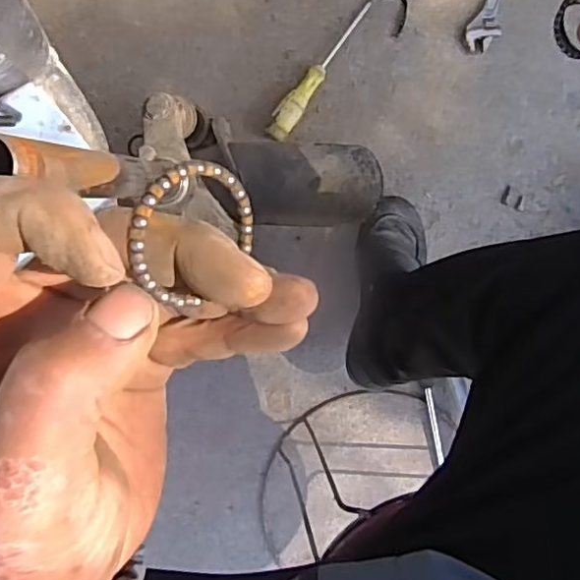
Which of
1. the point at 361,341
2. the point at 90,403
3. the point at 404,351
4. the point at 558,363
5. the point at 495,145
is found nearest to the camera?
the point at 90,403

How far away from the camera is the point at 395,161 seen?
83.1 cm

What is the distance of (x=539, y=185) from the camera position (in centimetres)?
85.5

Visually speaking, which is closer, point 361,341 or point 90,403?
point 90,403

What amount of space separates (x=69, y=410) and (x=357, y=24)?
0.780 m

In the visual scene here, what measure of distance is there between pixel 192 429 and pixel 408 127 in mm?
505

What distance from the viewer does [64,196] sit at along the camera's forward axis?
0.483 feet

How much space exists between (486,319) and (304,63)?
1.532 ft

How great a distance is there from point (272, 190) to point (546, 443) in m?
0.336

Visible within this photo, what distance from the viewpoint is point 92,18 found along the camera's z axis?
77.0 cm

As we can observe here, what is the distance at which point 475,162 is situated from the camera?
0.845m

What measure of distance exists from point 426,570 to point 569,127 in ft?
2.418

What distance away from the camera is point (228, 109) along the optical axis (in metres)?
0.795

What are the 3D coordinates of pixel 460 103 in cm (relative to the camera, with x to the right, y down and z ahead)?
(23.6, -25.8, 83.3)

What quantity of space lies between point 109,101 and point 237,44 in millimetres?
180

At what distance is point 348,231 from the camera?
0.815 meters

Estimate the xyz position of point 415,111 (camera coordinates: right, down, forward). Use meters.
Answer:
(0.172, -0.245, 0.829)

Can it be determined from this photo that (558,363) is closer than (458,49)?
Yes

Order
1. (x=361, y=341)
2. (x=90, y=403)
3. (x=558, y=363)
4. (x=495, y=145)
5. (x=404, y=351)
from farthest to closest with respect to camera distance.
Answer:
(x=495, y=145) > (x=361, y=341) > (x=404, y=351) > (x=558, y=363) > (x=90, y=403)

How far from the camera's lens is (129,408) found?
201 mm

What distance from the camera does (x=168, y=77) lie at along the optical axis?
78.6 centimetres

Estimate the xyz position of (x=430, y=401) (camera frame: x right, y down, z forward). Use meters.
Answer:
(0.195, 0.154, 0.848)
